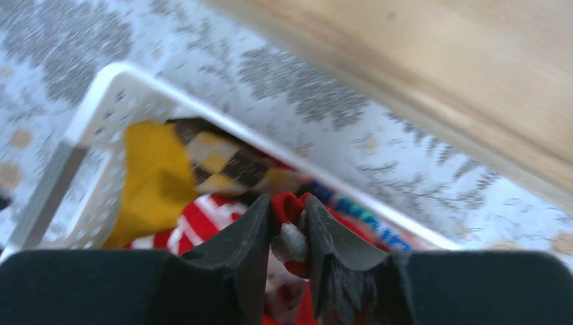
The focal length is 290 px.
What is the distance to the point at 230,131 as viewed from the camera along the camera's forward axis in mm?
184

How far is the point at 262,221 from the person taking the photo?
0.352 ft

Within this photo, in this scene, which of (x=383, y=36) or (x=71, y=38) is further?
(x=71, y=38)

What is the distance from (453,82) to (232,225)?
23.4 cm

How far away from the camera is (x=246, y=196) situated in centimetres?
19.0

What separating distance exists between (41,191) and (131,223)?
65 millimetres

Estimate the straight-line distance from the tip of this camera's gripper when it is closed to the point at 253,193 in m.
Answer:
0.05

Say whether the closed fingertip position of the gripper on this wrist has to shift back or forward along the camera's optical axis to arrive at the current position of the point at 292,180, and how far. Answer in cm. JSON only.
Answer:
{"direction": "forward", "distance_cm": 4.8}

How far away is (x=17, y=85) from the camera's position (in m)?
0.28

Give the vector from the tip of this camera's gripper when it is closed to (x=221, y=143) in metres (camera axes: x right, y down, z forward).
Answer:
(-0.041, -0.032, 0.033)

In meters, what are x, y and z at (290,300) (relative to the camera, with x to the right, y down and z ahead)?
(0.001, 0.093, 0.201)

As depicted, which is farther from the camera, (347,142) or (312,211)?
(347,142)

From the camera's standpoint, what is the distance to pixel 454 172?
0.817 feet

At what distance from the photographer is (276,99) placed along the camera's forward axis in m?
0.26

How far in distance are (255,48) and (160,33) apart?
9.1 centimetres

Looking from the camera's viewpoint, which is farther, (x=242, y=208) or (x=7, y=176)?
(x=7, y=176)

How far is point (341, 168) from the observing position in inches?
10.11

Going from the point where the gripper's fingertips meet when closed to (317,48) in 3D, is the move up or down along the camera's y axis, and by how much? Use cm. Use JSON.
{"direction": "up", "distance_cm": 10.6}

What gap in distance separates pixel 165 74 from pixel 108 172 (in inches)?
4.07

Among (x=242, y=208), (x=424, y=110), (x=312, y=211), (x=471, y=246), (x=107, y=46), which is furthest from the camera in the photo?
(x=107, y=46)

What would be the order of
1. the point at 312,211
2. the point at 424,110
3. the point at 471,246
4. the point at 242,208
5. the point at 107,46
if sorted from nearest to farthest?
the point at 312,211, the point at 242,208, the point at 424,110, the point at 471,246, the point at 107,46

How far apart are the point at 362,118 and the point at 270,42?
0.11m

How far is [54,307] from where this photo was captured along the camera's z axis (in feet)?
0.10

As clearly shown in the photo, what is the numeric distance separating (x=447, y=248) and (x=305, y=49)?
0.17m

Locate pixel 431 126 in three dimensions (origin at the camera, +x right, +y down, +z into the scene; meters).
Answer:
(0.117, -0.033, 0.240)

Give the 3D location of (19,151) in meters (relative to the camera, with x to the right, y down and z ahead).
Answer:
(-0.262, -0.014, 0.280)

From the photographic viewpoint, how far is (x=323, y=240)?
8.8 cm
